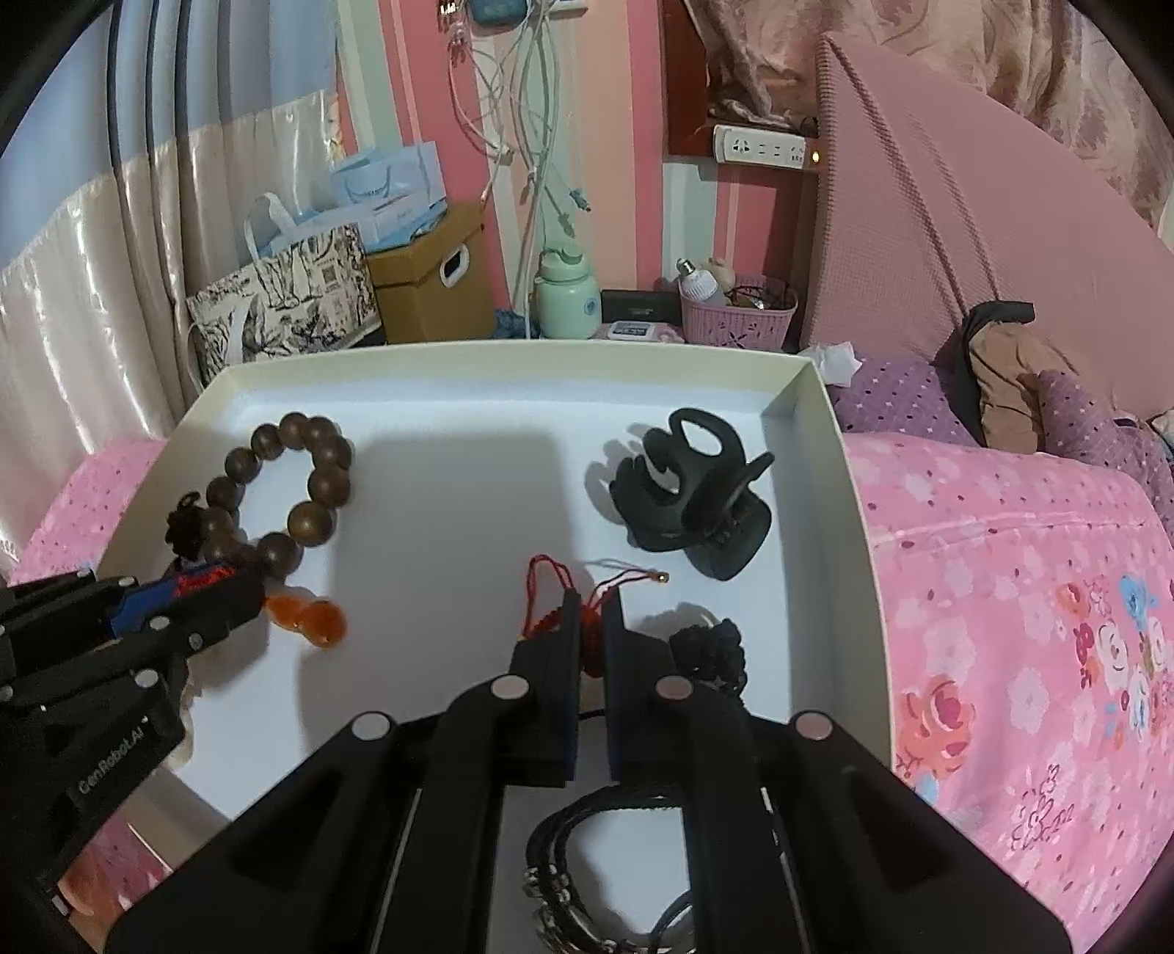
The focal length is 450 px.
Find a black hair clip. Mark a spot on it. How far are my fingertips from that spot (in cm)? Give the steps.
Where the fingertips would meet: pixel (592, 605), depth ≈ 12.9 cm
Black hair clip: pixel (711, 518), depth ≈ 12.9 cm
Ahead = object depth − fingertip depth = 12.9 − 12.9 = 0.0 cm
Right of the fingertips ≈ 3.5 cm
Down from the fingertips ≈ -2.5 cm
Total distance = √(ahead² + right² + down²) = √(0.0² + 3.5² + (-2.5)²) = 4.3 cm
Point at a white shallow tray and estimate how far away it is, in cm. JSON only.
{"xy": [486, 448], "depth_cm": 19.2}
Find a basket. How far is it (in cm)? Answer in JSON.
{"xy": [723, 326], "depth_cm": 68.4}
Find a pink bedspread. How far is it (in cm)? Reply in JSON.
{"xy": [968, 541], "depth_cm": 13.9}
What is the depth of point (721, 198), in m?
0.63
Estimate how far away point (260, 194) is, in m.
0.47
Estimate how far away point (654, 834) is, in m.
0.10
